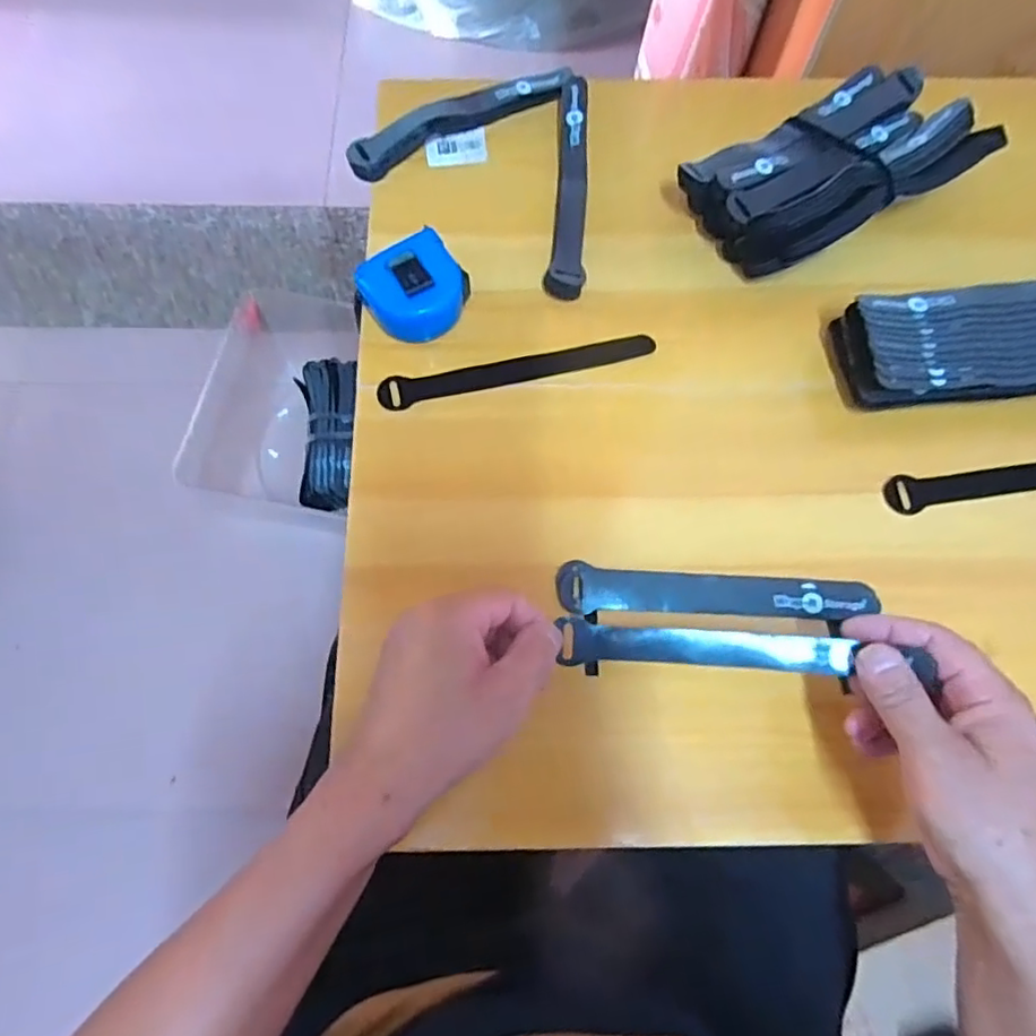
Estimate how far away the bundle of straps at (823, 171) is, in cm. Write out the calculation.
Edges: (707, 236), (966, 99)
True span ≈ 22.0 cm
Apparent span = √((966 − 707)² + (236 − 99)²) = 293 px
Focal length ≈ 680 px
Distance = focal length × true span / apparent span = 680 × 22.0 / 293 = 51.1 cm
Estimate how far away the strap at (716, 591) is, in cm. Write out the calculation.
Edges: (555, 587), (880, 611)
True span ≈ 20.9 cm
Apparent span = √((880 − 555)² + (611 − 587)²) = 326 px
Distance = focal length × true span / apparent span = 680 × 20.9 / 326 = 43.6 cm
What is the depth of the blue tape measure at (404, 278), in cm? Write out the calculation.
Edges: (384, 248), (447, 333)
True span ≈ 7.6 cm
Apparent span = √((447 − 384)² + (333 − 248)²) = 106 px
Distance = focal length × true span / apparent span = 680 × 7.6 / 106 = 48.8 cm
